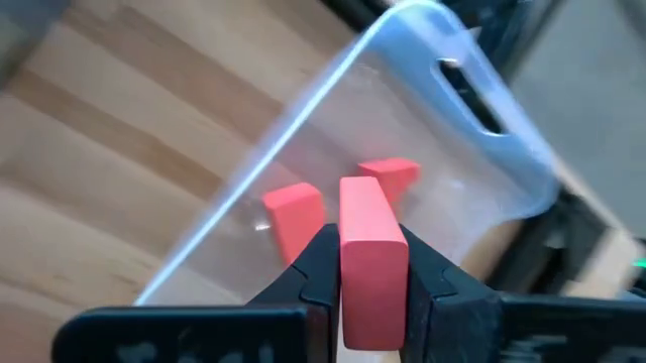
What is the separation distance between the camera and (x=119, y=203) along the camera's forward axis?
0.188 m

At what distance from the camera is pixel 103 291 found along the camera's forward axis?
0.636ft

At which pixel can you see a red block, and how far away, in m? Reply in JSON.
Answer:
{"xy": [372, 251], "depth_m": 0.076}

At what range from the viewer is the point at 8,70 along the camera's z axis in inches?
6.29

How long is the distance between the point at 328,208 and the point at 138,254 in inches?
4.82

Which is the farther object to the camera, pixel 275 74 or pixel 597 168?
pixel 597 168

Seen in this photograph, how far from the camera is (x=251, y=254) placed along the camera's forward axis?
0.220m

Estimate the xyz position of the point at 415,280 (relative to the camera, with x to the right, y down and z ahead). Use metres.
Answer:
(0.019, 0.021, 0.071)

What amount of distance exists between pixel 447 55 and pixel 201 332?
172mm

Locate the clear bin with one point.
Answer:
(443, 70)

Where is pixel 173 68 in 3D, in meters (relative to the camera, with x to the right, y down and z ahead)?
(-0.088, -0.065, 0.184)

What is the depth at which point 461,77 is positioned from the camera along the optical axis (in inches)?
6.96

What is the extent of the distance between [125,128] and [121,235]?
0.206 feet

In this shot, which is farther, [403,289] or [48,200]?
[48,200]

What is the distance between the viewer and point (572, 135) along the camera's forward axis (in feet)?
0.984

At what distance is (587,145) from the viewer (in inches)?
12.10

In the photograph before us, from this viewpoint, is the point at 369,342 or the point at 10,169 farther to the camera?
the point at 10,169

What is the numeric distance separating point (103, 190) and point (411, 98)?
0.667 feet

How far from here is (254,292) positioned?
22.6 centimetres
